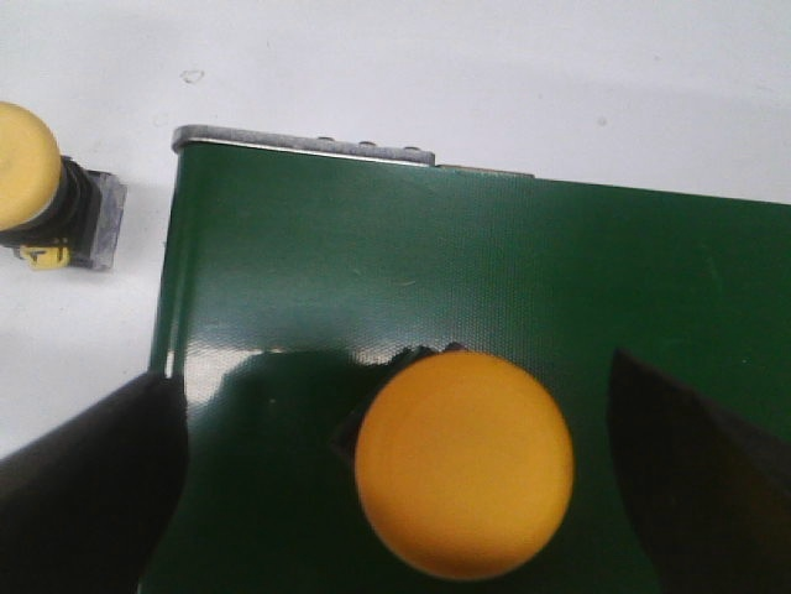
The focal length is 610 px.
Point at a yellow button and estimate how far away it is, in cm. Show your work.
Location: (465, 458)
Opposite edges: (355, 465), (572, 465)
Span in pixels = 572 − 355 = 217 px
Actual span ≈ 3.5 cm
Depth = focal length × actual span ÷ span in pixels = 610 × 3.5 ÷ 217 = 9.8 cm
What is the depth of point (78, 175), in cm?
21.2
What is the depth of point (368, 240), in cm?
18.6
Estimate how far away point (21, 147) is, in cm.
17.5
